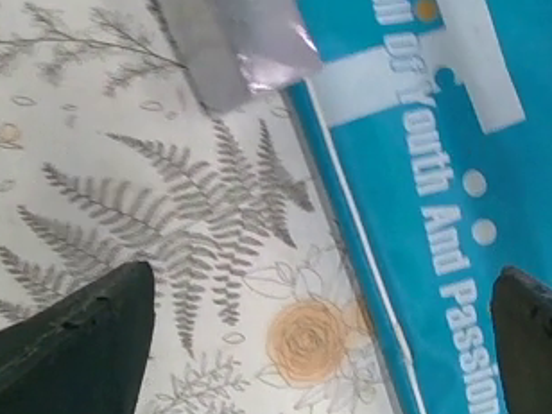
Query: Estimate the distance between the camera and point (276, 341). Roughly is fine. Don't use digits.
Result: Thirty-two centimetres
Query: the depth at point (388, 155)? Roughly is fine. Don't use digits.
Result: Thirty-two centimetres
Query: How long would a straight line from point (258, 325) to point (110, 155) be? Roughly is fine. Don't use digits.
Result: Ten centimetres
Query: Could you estimate how far point (110, 155) is from the camera? Roughly is fine. Don't use digits.
Result: Thirty centimetres
Query: What is the distance between the camera and point (491, 388)? Roughly is fine. Don't use digits.
Result: Thirty-three centimetres
Query: Next, the distance between point (276, 341) and point (42, 117). Roughly is fine. Don't use digits.
Result: Fourteen centimetres
Query: What's the distance from my viewpoint to point (25, 72)? Roughly is fine. Don't use digits.
Result: Twenty-nine centimetres
Query: please estimate depth for point (258, 325)
Roughly is fine. Don't use digits.
Result: Thirty-two centimetres
